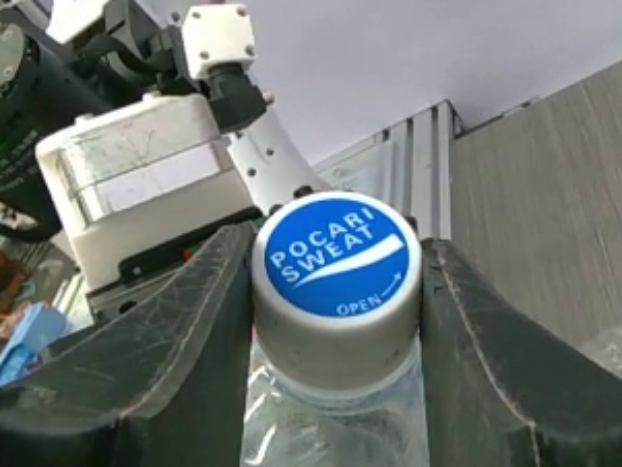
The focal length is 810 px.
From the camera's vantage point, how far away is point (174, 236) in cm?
24.9

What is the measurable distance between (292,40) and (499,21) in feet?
0.677

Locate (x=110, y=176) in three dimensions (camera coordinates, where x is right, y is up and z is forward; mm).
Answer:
(-52, 15, 215)

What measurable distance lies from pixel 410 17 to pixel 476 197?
0.202m

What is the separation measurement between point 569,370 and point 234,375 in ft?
0.177

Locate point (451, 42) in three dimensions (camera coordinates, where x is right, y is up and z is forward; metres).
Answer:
(0.139, 0.189, 0.782)

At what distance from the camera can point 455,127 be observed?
0.812 meters

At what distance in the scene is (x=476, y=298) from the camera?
10.8 centimetres

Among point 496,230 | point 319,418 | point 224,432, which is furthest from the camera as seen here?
point 496,230

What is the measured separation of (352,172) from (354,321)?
71.3 cm

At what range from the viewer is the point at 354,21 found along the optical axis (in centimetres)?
78.2

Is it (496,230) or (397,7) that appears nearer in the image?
(496,230)

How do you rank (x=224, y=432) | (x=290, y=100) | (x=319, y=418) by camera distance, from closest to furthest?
(x=224, y=432), (x=319, y=418), (x=290, y=100)

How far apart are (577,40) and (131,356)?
74.9cm

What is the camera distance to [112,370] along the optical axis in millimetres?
84

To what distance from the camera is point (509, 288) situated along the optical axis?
0.588 m

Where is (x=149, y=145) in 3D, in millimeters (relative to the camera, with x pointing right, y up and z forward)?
(-43, 24, 218)

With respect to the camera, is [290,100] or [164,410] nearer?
[164,410]

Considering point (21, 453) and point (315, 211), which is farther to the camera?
point (315, 211)

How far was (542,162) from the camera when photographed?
66.2 centimetres

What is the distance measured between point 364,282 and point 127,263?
0.435ft

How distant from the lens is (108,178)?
0.215 m

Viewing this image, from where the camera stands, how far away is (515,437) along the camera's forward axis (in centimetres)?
6.4
